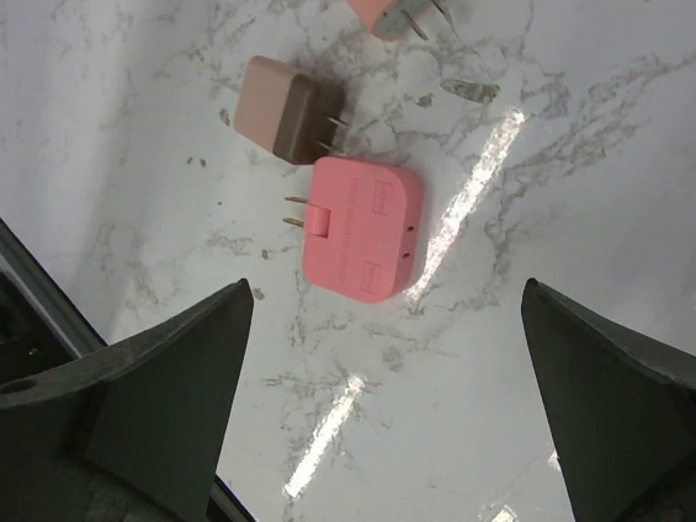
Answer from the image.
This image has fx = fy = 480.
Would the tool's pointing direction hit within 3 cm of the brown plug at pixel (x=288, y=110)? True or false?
false
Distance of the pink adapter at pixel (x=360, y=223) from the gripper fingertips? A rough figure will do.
8 cm
